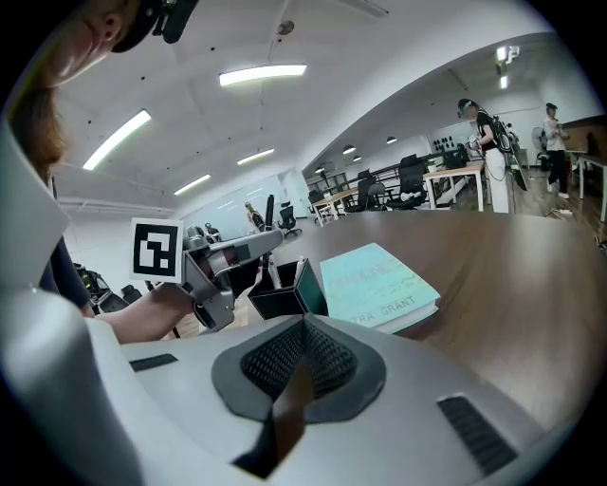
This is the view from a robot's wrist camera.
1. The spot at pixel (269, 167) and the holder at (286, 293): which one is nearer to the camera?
the holder at (286, 293)
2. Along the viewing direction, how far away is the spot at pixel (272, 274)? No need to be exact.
27 centimetres
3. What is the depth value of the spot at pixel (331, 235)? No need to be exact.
73 centimetres
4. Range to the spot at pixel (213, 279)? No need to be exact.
15 centimetres
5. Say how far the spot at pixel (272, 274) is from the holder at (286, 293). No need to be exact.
8 centimetres
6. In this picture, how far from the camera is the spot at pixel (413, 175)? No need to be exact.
175 centimetres
